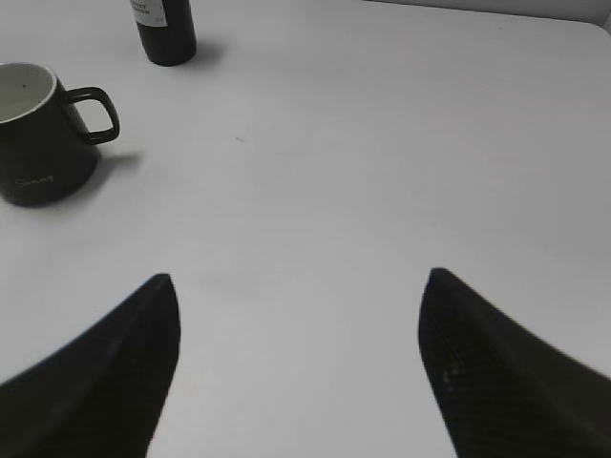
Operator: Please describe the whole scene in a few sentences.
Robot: A mostly bare, pale tabletop fills the view, with a dark mug at the left edge and the lower part of a dark, labelled bottle-like object near the top. Two dark, blurry gripper fingers reach in from the bottom corners. The image looks black and white.
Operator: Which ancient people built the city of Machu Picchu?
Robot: The Inca
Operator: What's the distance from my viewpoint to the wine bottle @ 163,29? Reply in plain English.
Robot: The wine bottle @ 163,29 sits 0.489 m from the camera.
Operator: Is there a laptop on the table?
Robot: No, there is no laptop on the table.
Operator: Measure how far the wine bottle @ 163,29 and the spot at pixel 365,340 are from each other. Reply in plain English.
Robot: Straight-line distance, the wine bottle @ 163,29 to the spot at pixel 365,340: 0.374 m.
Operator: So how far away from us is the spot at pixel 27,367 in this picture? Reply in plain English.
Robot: The distance between the lens and the spot at pixel 27,367 is 0.310 m.
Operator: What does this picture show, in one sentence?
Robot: It shows a gripper's two dark fingers over a light table that holds a dark mug and a dark cylindrical object with a label.
